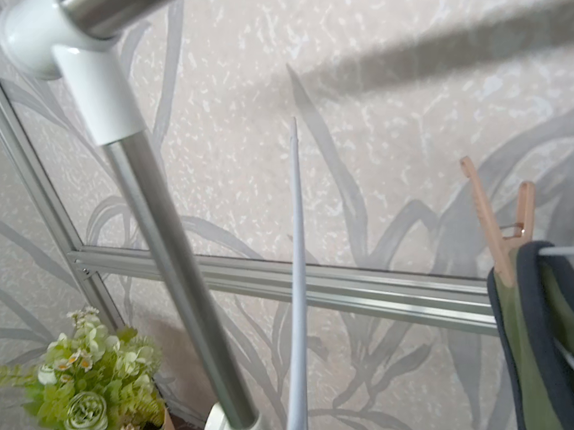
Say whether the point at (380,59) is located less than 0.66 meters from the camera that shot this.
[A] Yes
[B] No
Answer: A
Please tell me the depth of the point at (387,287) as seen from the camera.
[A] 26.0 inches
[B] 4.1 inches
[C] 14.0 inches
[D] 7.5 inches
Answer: C
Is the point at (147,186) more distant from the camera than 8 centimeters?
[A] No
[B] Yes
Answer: B
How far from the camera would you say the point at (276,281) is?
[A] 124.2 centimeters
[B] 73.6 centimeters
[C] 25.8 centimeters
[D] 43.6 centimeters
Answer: D
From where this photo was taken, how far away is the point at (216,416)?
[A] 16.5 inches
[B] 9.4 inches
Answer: B
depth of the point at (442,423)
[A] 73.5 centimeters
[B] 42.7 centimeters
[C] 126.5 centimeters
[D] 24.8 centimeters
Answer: B
